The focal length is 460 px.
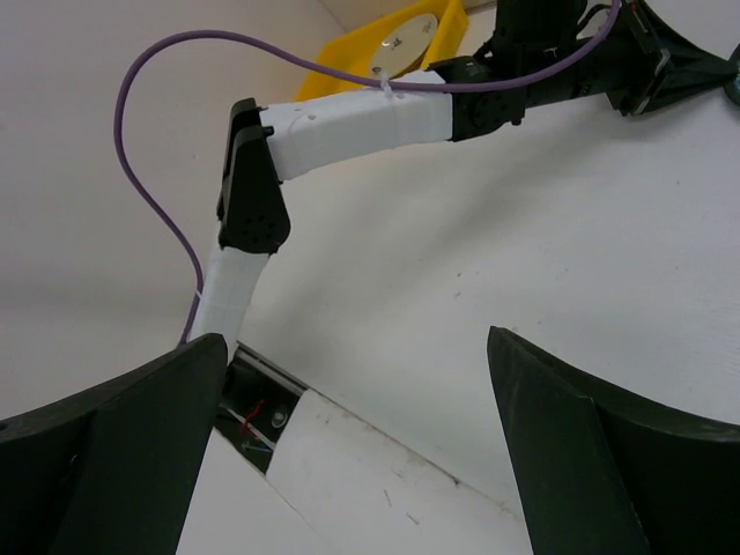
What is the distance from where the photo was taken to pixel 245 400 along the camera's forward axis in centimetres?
69.6

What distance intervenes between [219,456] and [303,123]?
517 mm

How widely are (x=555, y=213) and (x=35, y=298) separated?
792 mm

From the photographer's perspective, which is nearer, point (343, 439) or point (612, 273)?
point (612, 273)

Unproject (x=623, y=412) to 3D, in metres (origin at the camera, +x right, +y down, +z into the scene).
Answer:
(0.043, 0.023, 0.078)

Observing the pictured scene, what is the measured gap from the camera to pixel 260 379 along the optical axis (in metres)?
0.700

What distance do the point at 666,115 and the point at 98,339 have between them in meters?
0.907

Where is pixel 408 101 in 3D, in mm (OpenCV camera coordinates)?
(33, -163, 412)

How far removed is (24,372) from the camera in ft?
2.426

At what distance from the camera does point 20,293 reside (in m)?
0.719

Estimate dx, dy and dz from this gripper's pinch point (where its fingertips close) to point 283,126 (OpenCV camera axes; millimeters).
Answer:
(-72, -153, 248)

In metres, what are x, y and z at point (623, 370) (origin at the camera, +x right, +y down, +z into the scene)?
(0.219, 0.078, 0.394)

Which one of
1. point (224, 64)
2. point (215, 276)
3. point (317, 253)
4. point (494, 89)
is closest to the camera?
point (494, 89)

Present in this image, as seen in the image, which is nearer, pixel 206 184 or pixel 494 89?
pixel 494 89

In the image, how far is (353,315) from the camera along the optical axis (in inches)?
25.19

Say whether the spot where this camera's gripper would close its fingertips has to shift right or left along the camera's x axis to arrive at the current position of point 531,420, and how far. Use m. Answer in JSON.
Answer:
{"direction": "right", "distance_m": 0.044}

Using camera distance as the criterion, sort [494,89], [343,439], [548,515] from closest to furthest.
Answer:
[548,515], [494,89], [343,439]

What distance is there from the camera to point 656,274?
1.353ft

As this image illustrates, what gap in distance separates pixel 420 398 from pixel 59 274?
638 millimetres

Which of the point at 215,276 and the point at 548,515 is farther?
the point at 215,276

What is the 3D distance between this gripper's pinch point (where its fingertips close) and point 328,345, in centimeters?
50.3

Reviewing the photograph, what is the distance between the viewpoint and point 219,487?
648 millimetres

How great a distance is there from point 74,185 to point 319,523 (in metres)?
0.654

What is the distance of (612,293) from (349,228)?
414 millimetres

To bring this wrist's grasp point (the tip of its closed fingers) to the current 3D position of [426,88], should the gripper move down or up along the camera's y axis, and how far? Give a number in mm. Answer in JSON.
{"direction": "up", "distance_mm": 195}

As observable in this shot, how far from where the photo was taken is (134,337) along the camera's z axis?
0.847 metres

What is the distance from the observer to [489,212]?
22.40 inches
